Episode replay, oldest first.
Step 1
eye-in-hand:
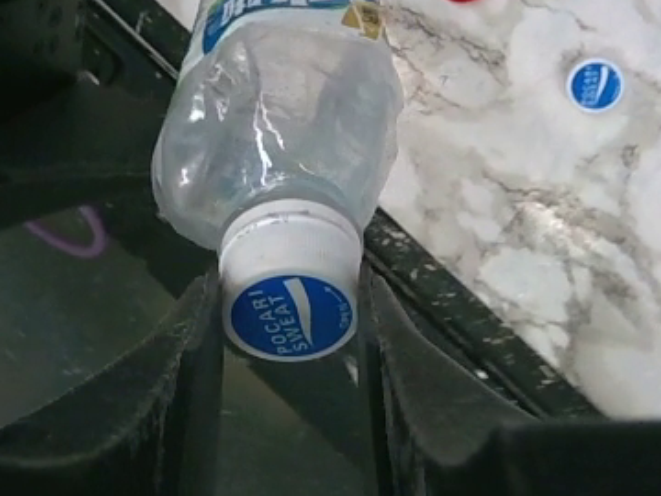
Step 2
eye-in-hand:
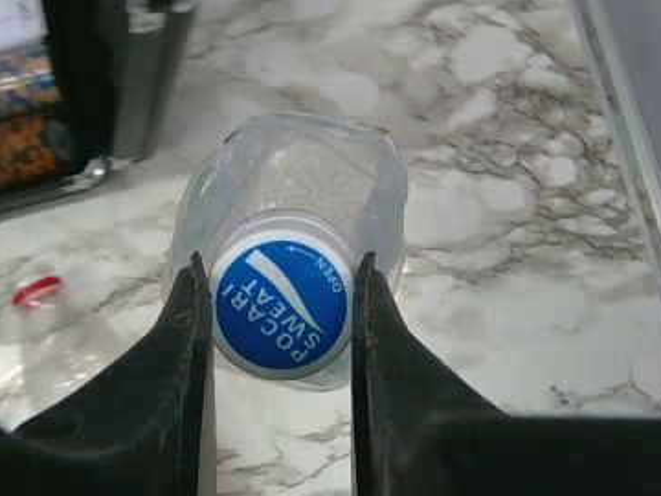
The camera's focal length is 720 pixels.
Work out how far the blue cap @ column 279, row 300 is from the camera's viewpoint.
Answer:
Estimated at 13.1 cm.
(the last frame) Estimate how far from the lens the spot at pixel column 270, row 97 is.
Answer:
About 49.1 cm.
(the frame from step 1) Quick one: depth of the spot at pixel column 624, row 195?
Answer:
Close to 40.2 cm.
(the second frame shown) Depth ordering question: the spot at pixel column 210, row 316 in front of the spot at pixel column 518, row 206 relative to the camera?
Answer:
yes
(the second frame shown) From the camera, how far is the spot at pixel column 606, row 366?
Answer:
Looks like 47.9 cm.
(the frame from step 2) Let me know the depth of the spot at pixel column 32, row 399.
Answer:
About 45.3 cm from the camera.
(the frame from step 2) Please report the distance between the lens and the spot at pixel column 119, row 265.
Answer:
46.8 cm, roughly.
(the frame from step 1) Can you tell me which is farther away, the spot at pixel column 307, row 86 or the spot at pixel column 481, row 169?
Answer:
The spot at pixel column 481, row 169 is the more distant one.
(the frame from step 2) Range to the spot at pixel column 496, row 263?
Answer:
About 48.4 cm.
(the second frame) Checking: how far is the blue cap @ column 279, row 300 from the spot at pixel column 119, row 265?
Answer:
The distance is about 36.1 cm.
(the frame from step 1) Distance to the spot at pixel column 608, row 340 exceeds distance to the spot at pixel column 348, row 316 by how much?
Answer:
The spot at pixel column 608, row 340 is farther by 28.8 cm.
